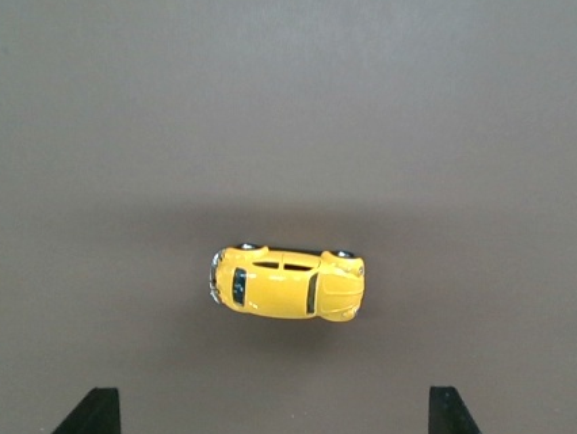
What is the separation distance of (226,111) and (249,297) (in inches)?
5.10

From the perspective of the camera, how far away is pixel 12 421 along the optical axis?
42.3cm

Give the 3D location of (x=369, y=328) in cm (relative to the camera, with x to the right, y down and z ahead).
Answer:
(6.1, 8.4, 39.7)

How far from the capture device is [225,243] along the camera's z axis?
0.388 metres

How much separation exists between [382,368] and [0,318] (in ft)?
0.958

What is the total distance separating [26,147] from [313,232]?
0.214 m

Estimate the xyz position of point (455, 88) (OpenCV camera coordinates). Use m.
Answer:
(0.117, -0.089, 0.358)

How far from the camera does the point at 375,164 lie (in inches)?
14.61

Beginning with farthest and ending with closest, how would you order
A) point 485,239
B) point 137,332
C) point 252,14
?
point 137,332
point 485,239
point 252,14

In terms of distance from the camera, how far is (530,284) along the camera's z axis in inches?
15.14

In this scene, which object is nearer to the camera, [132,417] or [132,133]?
[132,133]

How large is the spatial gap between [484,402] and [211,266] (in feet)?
0.769

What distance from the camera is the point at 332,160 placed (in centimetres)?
37.2

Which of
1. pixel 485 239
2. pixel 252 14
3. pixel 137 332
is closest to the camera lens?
pixel 252 14

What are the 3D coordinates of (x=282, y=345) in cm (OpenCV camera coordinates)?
(-0.4, 9.7, 40.2)

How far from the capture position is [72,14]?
35.8cm

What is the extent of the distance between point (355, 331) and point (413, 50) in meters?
0.208

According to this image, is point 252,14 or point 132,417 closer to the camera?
point 252,14

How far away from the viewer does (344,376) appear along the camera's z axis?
15.96 inches

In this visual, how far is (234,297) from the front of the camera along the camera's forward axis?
0.366 m

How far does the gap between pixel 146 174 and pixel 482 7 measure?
10.27 inches

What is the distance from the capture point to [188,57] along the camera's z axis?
0.361 meters

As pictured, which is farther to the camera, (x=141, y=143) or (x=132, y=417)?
(x=132, y=417)
